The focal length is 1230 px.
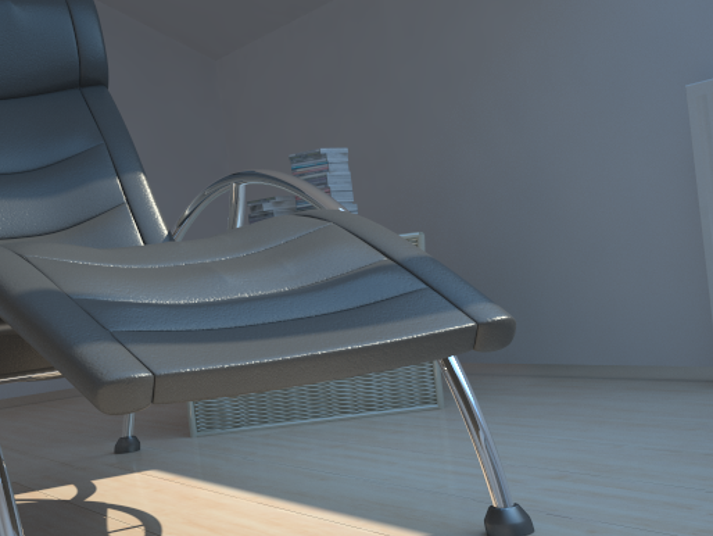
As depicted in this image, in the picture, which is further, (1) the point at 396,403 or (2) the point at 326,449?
(1) the point at 396,403

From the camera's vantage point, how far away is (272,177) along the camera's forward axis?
8.01 ft

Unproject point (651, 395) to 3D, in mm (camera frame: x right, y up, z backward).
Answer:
(783, -340, -3342)

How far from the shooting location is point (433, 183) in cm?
452

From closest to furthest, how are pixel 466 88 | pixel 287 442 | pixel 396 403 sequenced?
pixel 287 442
pixel 396 403
pixel 466 88

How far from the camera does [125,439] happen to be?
337 centimetres

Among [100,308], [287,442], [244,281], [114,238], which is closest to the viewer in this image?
[100,308]

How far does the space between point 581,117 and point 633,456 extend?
1.59m

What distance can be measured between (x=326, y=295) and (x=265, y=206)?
210cm

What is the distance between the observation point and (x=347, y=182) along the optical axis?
149 inches

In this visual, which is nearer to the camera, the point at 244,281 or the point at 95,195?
the point at 244,281

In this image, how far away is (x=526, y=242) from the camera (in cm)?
411

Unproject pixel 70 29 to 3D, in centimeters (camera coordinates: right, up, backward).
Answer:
(-73, 61, -311)

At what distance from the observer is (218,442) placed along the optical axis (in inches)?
133

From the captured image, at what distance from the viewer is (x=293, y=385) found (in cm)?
157

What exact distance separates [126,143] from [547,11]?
5.10ft

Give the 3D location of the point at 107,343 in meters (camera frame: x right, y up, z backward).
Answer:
(-0.31, -0.09, -1.51)

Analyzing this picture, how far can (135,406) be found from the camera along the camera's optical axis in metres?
1.45

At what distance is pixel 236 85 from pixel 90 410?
1.82m

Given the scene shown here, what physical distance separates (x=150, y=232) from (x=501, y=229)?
1.70 m

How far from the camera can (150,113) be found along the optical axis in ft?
19.0

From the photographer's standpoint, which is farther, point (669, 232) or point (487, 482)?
point (669, 232)

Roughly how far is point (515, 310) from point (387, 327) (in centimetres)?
256
